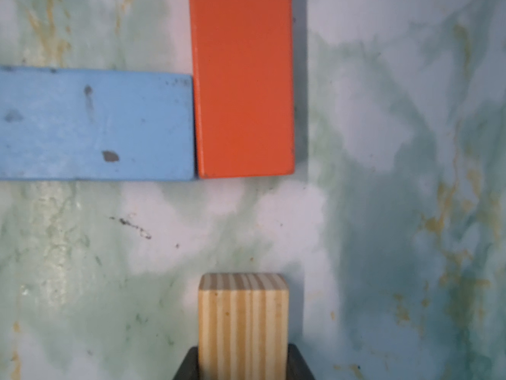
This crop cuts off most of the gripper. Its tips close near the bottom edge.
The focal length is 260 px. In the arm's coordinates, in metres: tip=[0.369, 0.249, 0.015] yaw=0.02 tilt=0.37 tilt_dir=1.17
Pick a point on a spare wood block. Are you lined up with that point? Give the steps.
Spare wood block: pixel (244, 308)
Where the gripper would land: (234, 361)
Offset right in the picture ≈ 0.002 m
Offset up in the picture ≈ 0.026 m
Picture right, in the arm's axes = (cos(yaw), sin(yaw)) = (cos(0.02), sin(0.02)) = (1.000, 0.020)
Picture up, in the arm's axes = (-sin(yaw), cos(yaw)) = (-0.020, 1.000)
Move = offset right × picture right + offset up × picture up = 0.002 × (1.000, 0.020) + 0.026 × (-0.020, 1.000) = (0.001, 0.026) m
Goal = tip + move = (0.369, 0.249) + (0.001, 0.026) = (0.370, 0.275) m
Distance to move = √(0.001² + 0.026²) = 0.026 m
Lined up (within 0.02 m)? 0.026 ≥ 0.02, so no
